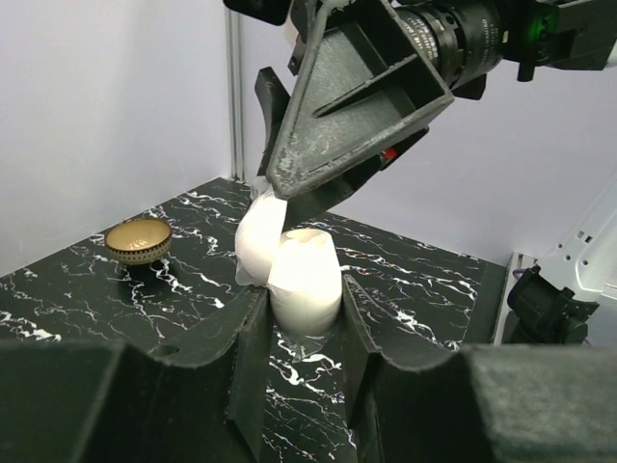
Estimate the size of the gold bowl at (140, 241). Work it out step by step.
Actual span ≈ 10.6 cm
Edges: (105, 242), (170, 242)
Span in pixels = 170 − 105 = 65 px
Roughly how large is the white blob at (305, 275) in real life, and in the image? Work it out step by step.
Actual span ≈ 3.7 cm
Edges: (305, 229), (305, 335)
Span in pixels = 335 − 229 = 106 px
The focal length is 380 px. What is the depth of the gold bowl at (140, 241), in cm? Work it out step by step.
Distance = focal length × actual span / span in pixels = 380 × 10.6 / 65 = 62.0 cm
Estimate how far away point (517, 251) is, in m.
0.794
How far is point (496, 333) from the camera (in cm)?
58.8
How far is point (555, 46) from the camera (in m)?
0.227
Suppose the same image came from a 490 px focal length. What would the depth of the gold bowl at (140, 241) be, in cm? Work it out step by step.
Distance = focal length × actual span / span in pixels = 490 × 10.6 / 65 = 79.9 cm
